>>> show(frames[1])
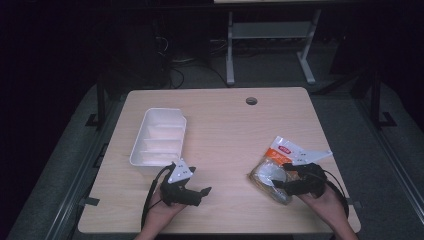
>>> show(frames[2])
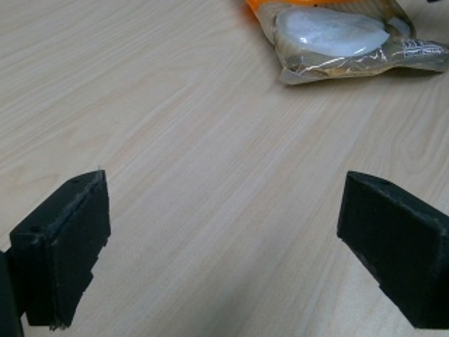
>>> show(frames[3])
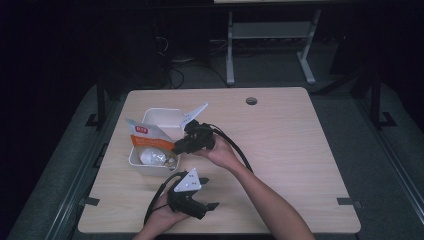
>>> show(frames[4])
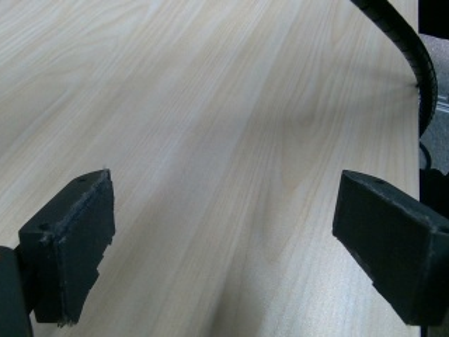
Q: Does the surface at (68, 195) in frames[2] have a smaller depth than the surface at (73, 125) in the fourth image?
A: Yep.
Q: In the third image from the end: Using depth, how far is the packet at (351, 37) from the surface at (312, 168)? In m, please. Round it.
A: 0.12 metres.
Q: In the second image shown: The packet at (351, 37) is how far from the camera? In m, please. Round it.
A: 0.24 metres.
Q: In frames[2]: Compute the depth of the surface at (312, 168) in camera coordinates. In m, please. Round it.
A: 0.19 metres.
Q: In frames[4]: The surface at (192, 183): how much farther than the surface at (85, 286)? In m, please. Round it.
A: 0.10 metres.
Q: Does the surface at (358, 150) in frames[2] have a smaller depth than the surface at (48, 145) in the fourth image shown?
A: Nope.
